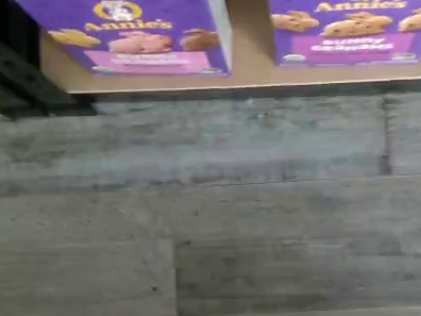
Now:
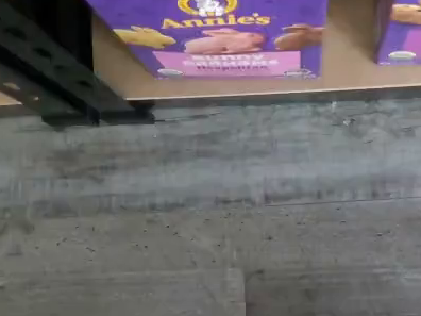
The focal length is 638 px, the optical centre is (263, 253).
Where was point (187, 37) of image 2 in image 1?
[109, 38]
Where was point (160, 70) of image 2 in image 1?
[94, 68]
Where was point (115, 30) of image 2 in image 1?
[49, 32]
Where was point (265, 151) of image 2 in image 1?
[192, 140]
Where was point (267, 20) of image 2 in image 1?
[169, 25]
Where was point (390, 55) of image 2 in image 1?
[285, 58]
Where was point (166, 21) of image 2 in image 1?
[88, 25]
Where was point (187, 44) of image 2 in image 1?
[111, 44]
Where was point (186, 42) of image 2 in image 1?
[109, 42]
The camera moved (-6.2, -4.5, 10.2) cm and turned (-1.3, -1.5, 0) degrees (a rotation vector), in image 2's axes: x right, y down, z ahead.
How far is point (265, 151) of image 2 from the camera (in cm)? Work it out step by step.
Match in image 1: (192, 140)
Lens distortion: small
Without the rotation = (192, 140) rotated by (1.3, 1.5, 0) degrees = (209, 125)
Parallax in x = 209 - 265 = -56 px
Pixels from centre = 209 - 263 = -54 px
Depth = (focal length × move right - pixels from centre × move ahead) / parallax = (638 × (-6.2) - (-54) × 10.2) / (-56) = (-3955.6 - (-550.8)) / (-56) = -3404.8 / (-56) = 60.8 cm
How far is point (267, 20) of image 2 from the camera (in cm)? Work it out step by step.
Match in image 1: (169, 25)
Lens distortion: small
Without the rotation = (169, 25) rotated by (1.3, 1.5, 0) degrees = (185, 9)
Parallax in x = 185 - 267 = -82 px
Pixels from centre = 185 - 263 = -78 px
Depth = (focal length × move right - pixels from centre × move ahead) / parallax = (638 × (-6.2) - (-78) × 10.2) / (-82) = (-3955.6 - (-795.6)) / (-82) = -3160 / (-82) = 38.5 cm
